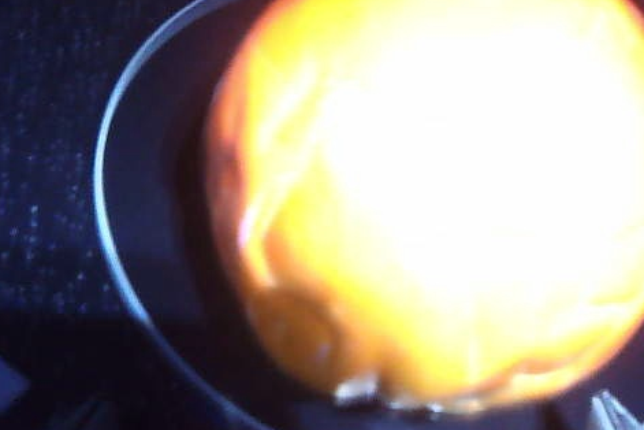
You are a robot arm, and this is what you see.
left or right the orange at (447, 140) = right
